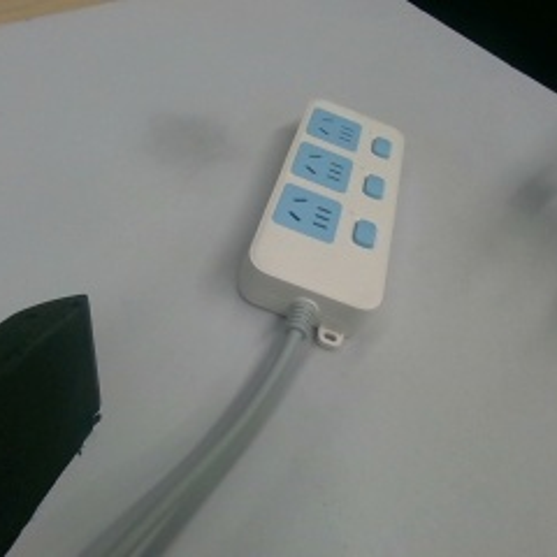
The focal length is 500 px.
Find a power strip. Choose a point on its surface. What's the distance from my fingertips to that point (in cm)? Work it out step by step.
Where the fingertips would meet: at (340, 307), depth ≈ 11.2 cm
Power strip: at (316, 261), depth ≈ 25.1 cm
Forward = object depth - fingertip depth = 25.1 - 11.2 = 13.9 cm
Right of the fingertips ≈ 0.2 cm
Down from the fingertips ≈ -1.5 cm
Distance = sqrt(forward^2 + right^2 + down^2) = sqrt(13.9^2 + 0.2^2 + (-1.5)^2) = 14.0 cm
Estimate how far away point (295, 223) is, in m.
0.263
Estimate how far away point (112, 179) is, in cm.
28.5
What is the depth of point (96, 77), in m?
0.334
